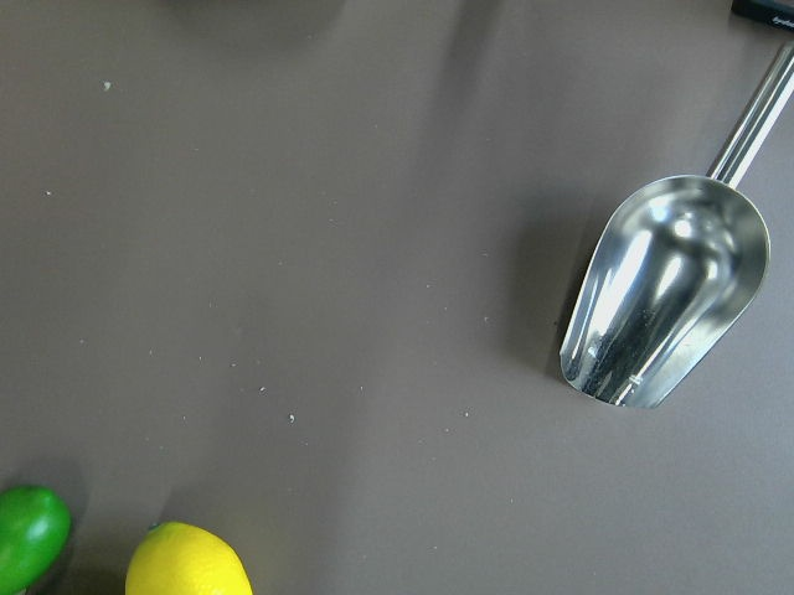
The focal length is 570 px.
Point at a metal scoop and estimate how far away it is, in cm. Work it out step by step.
Pixel: (664, 291)
Opposite edges: (649, 184), (760, 284)
Size in pixels = √((760 − 649)² + (284 − 184)²) = 149 px
Physical size ≈ 8.9 cm
Distance from the camera = focal length × physical size ÷ size in pixels = 570 × 8.9 ÷ 149 = 34.0 cm
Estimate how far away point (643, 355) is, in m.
0.358
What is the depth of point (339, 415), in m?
0.376
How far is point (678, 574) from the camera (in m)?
0.370
